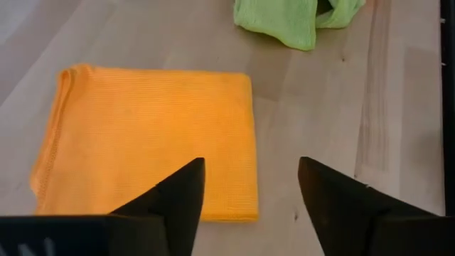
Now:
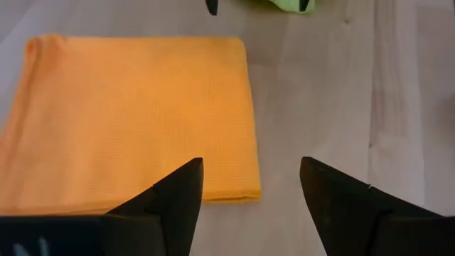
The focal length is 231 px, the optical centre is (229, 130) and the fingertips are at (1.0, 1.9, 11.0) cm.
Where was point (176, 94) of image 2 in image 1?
[188, 122]
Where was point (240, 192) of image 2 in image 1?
[240, 215]
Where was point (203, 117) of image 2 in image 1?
[211, 144]
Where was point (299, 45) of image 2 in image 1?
[299, 81]
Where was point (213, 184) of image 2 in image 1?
[216, 206]
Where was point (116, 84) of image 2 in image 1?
[137, 111]
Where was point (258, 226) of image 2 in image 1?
[254, 245]
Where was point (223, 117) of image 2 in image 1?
[229, 145]
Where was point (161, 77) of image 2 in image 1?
[175, 106]
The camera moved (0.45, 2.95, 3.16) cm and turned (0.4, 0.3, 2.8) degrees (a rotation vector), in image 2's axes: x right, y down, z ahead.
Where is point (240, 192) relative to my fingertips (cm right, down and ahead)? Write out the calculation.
Match in image 1: (240, 215)
Lens distortion: small
Corrected for the turn = (240, 215) rotated by (-0.4, -0.3, -2.8) degrees = (243, 216)
Parallax in y = 216 - 192 = 24 px
Pixels from centre = 216 - 130 = 86 px
Depth = (focal length * move down - pixels from centre * move ahead) / parallax = (231 * 2.95 - 86 * 3.16) / 24 = (681.45 - 271.76) / 24 = 409.69 / 24 = 17.1 cm
Right of the camera = (x - centre x) * depth / focal length = (240 - 229) * 17.1 / 231 = 0.8 cm
Down from the camera = (y - centre y) * depth / focal length = (192 - 130) * 17.1 / 231 = 4.6 cm
From the fingertips = (right, down, depth) - fingertips = (0.8, 4.6, 17.1) - (1.0, 1.9, 11.0) = (-0.2, 2.7, 6.1) cm
Between the fingers? no
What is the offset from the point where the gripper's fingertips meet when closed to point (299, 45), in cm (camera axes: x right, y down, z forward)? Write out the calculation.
Match in image 1: (299, 81)
Lens distortion: small
Corrected for the turn = (299, 81) rotated by (-0.4, -0.3, -2.8) degrees = (295, 79)
Parallax in y = 79 - 45 = 34 px
Pixels from centre = 79 - 130 = -51 px
Depth = (focal length * move down - pixels from centre * move ahead) / parallax = (231 * 2.95 - (-51) * 3.16) / 34 = (681.45 - (-161.16)) / 34 = 842.61 / 34 = 24.8 cm
Right of the camera = (x - centre x) * depth / focal length = (299 - 229) * 24.8 / 231 = 7.5 cm
Down from the camera = (y - centre y) * depth / focal length = (45 - 130) * 24.8 / 231 = -9.1 cm
From the fingertips = (right, down, depth) - fingertips = (7.5, -9.1, 24.8) - (1.0, 1.9, 11.0) = (6.5, -11.0, 13.8) cm
Between the fingers? no
